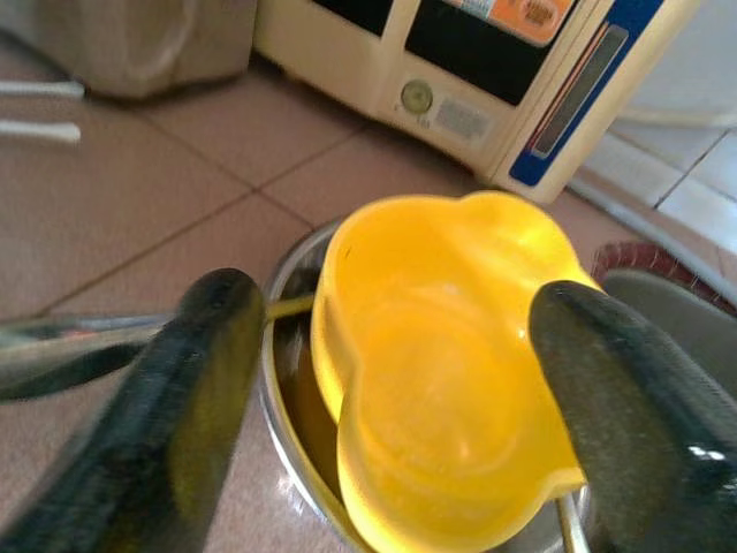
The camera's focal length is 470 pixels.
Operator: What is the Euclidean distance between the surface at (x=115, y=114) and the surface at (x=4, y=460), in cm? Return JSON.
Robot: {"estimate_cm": 18.2}
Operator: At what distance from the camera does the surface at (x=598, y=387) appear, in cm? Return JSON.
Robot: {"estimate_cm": 7.6}
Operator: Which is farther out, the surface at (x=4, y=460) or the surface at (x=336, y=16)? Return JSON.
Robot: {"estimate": "surface at (x=336, y=16)"}
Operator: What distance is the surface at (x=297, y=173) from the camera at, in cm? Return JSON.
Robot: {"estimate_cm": 26.3}
